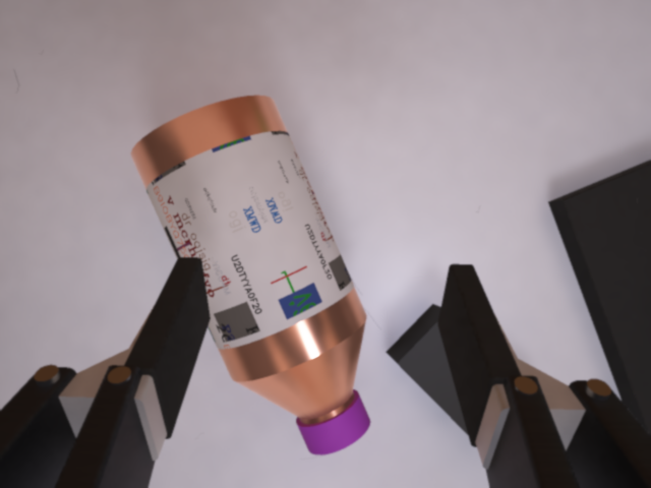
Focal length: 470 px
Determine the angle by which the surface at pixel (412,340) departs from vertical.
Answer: 1°.
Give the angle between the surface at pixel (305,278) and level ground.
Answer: 24°.
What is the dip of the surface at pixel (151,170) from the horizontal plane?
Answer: 49°.
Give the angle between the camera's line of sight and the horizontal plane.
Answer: 84°.
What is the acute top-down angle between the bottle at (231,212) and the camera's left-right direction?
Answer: 66°.
